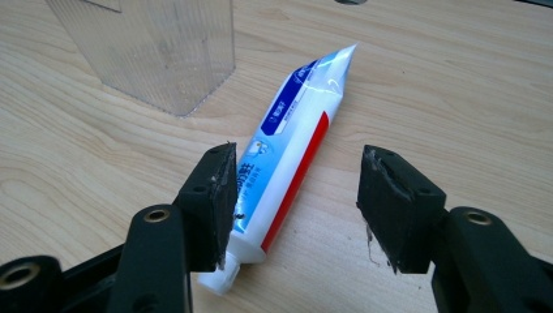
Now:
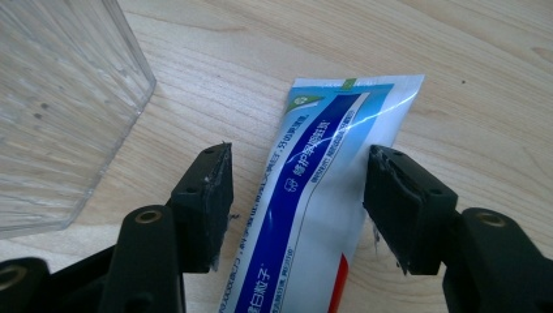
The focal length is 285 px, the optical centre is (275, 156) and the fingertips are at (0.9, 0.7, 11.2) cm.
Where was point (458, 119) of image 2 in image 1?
[402, 87]
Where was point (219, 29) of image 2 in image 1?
[268, 51]
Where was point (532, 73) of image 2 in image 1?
[447, 70]
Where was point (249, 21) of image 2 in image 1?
[283, 47]
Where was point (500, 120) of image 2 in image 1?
[428, 88]
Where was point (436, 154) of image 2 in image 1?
[387, 100]
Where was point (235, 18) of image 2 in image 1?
[276, 47]
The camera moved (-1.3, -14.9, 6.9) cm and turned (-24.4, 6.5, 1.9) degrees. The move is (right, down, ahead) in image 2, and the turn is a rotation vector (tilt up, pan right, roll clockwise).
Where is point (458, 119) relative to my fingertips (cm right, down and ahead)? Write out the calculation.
Same point in image 1: (402, 87)
Lens distortion: small
Corrected for the turn = (402, 87) rotated by (24.4, -6.5, -1.9) degrees = (384, -64)
Disparity in y = -64 - 119 = -183 px
Pixels from centre = -64 - 156 = -220 px
Depth = (focal length * move down - pixels from centre * move ahead) / disparity = (285 * (-14.9) - (-220) * 6.9) / (-183) = (-4246.5 - (-1518)) / (-183) = -2728.5 / (-183) = 14.9 cm
Right of the camera = (x - centre x) * depth / focal length = (458 - 275) * 14.9 / 285 = 9.6 cm
Down from the camera = (y - centre y) * depth / focal length = (119 - 156) * 14.9 / 285 = -1.9 cm
Offset = (right, down, depth) - fingertips = (9.6, -1.9, 14.9) - (0.9, 0.7, 11.2) = (8.7, -2.6, 3.7) cm
Is that point where the fingertips would close? no
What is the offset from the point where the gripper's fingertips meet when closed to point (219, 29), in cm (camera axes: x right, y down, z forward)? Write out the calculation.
Same point in image 1: (268, 51)
Lens distortion: small
Corrected for the turn = (268, 51) rotated by (24.4, -6.5, -1.9) degrees = (220, -127)
Disparity in y = -127 - 29 = -156 px
Pixels from centre = -127 - 156 = -283 px
Depth = (focal length * move down - pixels from centre * move ahead) / disparity = (285 * (-14.9) - (-283) * 6.9) / (-156) = (-4246.5 - (-1952.7)) / (-156) = -2293.8 / (-156) = 14.7 cm
Right of the camera = (x - centre x) * depth / focal length = (219 - 275) * 14.7 / 285 = -2.9 cm
Down from the camera = (y - centre y) * depth / focal length = (29 - 156) * 14.7 / 285 = -6.6 cm
Offset = (right, down, depth) - fingertips = (-2.9, -6.6, 14.7) - (0.9, 0.7, 11.2) = (-3.8, -7.3, 3.5) cm
Is that point where the fingertips would close? no
